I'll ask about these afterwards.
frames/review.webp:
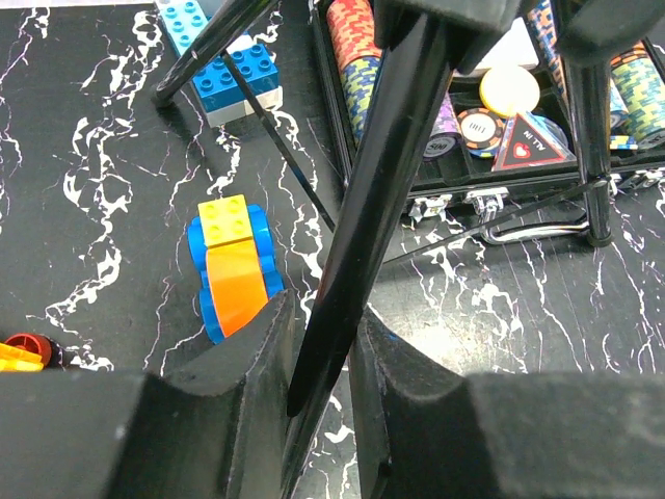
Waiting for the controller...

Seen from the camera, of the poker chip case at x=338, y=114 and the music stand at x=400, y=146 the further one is the poker chip case.
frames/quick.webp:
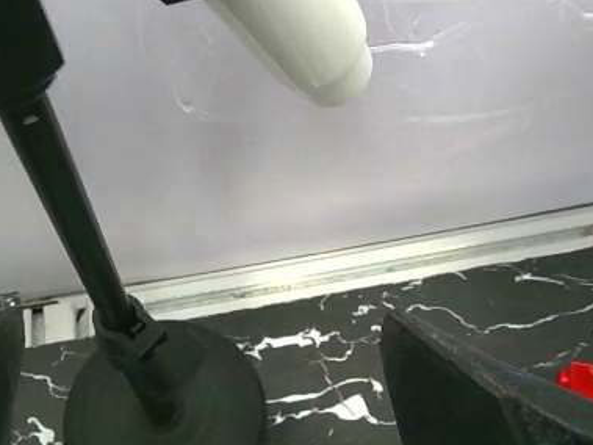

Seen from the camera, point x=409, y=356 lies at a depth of 13.4 cm.
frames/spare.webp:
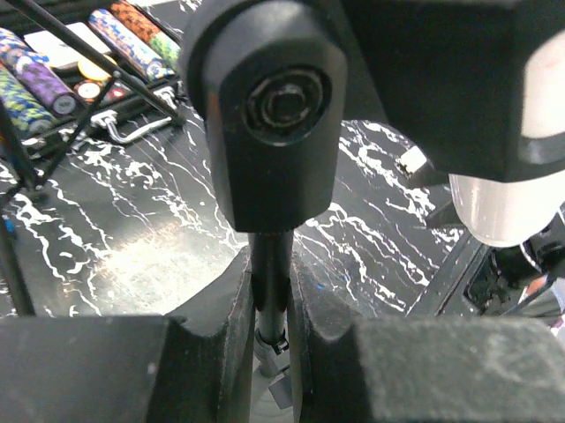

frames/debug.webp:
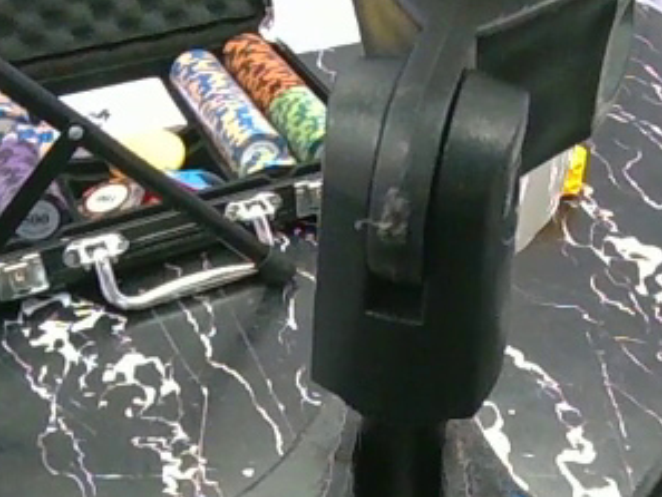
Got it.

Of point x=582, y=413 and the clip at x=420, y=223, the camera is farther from point x=582, y=413.
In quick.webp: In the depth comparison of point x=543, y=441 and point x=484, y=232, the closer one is point x=543, y=441.
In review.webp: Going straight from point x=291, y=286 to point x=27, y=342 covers 17.9 cm.
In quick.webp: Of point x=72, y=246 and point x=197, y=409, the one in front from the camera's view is point x=72, y=246.
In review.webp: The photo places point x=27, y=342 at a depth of 26.5 cm.
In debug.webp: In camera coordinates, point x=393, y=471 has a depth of 11.6 cm.
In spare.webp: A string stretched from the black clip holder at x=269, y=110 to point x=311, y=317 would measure 4.5 cm.
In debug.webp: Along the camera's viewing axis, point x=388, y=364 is 10.0 cm out.
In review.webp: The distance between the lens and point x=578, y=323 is 30.7 cm.
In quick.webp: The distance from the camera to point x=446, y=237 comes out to 44.1 cm.
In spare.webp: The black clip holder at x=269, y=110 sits 5.4 cm from the camera.
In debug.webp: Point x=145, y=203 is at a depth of 53.0 cm.
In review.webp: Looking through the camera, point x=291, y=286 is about 30.2 cm away.
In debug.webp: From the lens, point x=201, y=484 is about 41.6 cm away.
